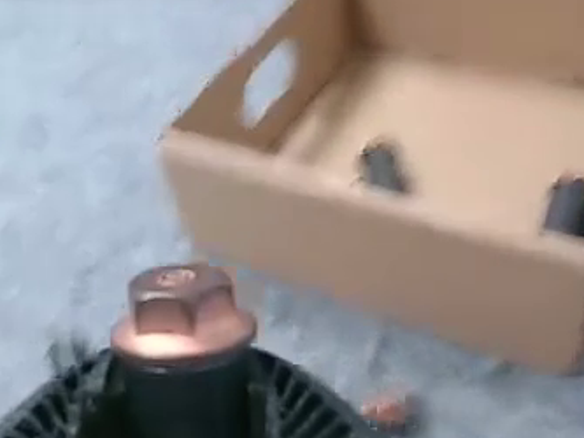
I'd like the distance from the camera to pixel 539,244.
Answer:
10.1 inches
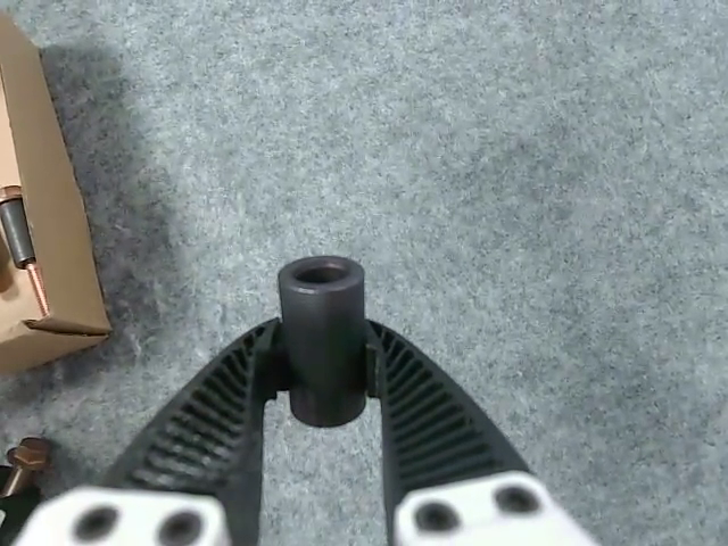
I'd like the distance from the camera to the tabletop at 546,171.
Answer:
10.8 inches
